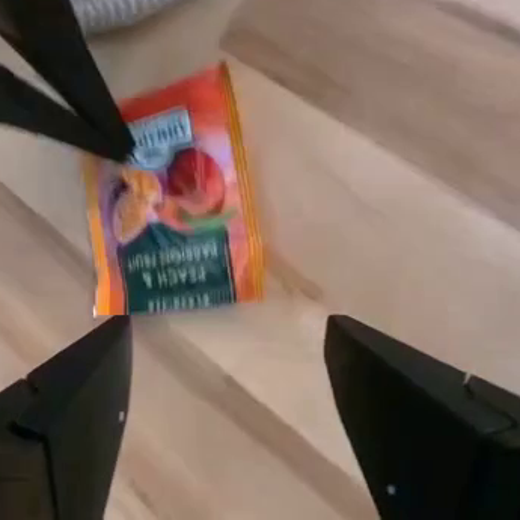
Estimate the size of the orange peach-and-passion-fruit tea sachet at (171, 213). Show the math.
Physical size ≈ 7.5 cm
Edges: (159, 91), (181, 310)
Apparent size = √((181 - 159)² + (310 - 91)²) = 220 px
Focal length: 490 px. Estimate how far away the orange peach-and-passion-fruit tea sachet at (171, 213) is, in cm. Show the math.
Distance = focal length · physical size / apparent size = 490 · 7.5 / 220 = 16.7 cm
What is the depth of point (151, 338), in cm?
17.8
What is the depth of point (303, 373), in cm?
15.6
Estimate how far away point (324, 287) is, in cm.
15.1
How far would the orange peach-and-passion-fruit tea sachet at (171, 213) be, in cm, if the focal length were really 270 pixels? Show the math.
Distance = focal length · physical size / apparent size = 270 · 7.5 / 220 = 9.2 cm
